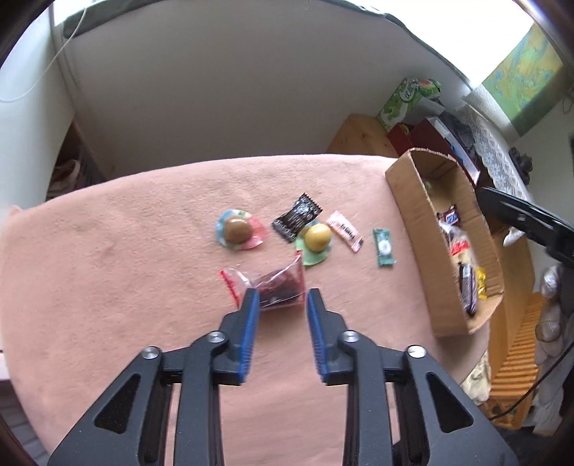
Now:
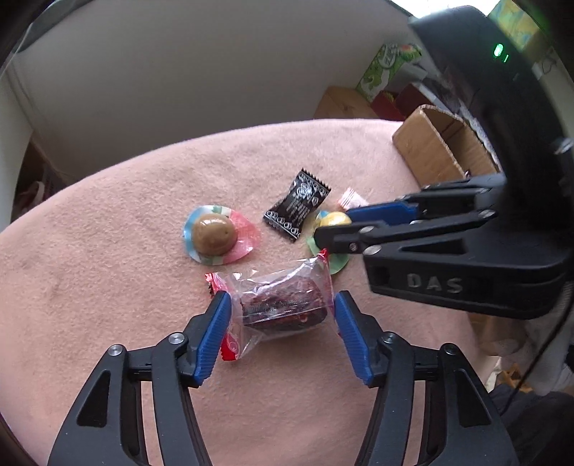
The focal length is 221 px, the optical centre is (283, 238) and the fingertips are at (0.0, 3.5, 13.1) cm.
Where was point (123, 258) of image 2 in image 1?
[170, 235]
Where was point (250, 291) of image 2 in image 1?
[254, 278]
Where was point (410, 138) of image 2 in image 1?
[397, 176]
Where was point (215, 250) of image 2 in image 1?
[237, 240]
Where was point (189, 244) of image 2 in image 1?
[220, 233]
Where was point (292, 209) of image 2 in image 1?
[292, 220]
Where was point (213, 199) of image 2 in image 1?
[240, 206]
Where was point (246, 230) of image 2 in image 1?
[259, 229]
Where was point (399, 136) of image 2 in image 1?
[390, 173]
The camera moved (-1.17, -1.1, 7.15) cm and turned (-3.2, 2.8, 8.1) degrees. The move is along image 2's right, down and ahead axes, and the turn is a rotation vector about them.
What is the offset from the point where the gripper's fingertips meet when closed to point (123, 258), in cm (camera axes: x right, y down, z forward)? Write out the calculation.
In image 1: (170, 235)
Lens distortion: too large to triangulate
Depth ~ 12.1 cm
Right of the camera ~ -10.9 cm
Down from the camera ~ 1.4 cm
From the fingertips = (right, down, depth) - fingertips = (-10.9, 1.4, 12.1) - (0.0, 3.5, 13.1) = (-10.9, -2.1, -1.0) cm
Between the fingers? no
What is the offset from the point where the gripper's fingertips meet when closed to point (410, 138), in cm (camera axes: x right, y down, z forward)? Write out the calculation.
In image 1: (397, 176)
Lens distortion: too large to triangulate
Depth ~ 20.2 cm
Right of the camera ~ 14.5 cm
Down from the camera ~ -11.3 cm
From the fingertips = (right, down, depth) - fingertips = (14.5, -11.3, 20.2) - (0.0, 3.5, 13.1) = (14.5, -14.8, 7.1) cm
Between the fingers? no
